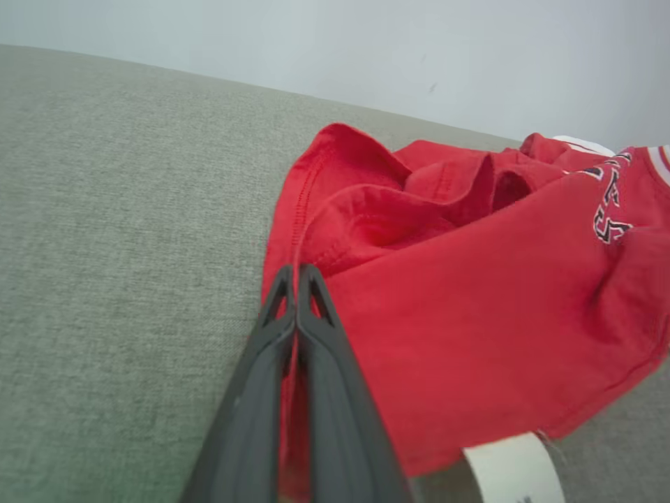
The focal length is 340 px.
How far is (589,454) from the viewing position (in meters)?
0.145

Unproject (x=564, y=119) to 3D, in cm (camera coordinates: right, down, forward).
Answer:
(38.9, -22.4, 61.4)

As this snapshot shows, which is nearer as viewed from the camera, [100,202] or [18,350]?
[18,350]

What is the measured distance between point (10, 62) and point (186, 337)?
11.62 inches

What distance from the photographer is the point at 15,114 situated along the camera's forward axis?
172 mm

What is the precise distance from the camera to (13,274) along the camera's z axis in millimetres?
110

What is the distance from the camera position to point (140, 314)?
0.118 metres

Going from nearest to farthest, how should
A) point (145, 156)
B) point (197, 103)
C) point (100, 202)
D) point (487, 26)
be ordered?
point (100, 202), point (145, 156), point (197, 103), point (487, 26)

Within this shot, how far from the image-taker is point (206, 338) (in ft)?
0.394

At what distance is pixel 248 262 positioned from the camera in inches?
5.80

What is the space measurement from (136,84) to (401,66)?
1.272 feet

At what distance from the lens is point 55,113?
7.19 inches

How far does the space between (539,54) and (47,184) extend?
2.111 ft

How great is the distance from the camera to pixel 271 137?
9.04 inches

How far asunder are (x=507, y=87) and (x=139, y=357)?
0.633 metres

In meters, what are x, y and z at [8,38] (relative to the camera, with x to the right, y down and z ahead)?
(-0.426, -0.282, 0.369)

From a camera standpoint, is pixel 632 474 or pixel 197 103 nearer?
pixel 632 474

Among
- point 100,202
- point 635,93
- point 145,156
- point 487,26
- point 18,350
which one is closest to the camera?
point 18,350

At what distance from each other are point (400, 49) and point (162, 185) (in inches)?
17.68

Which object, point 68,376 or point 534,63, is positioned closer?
point 68,376

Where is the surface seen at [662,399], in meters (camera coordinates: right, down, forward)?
(0.158, 0.072, 0.177)

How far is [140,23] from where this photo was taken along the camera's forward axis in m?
0.397

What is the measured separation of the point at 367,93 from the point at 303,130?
315mm
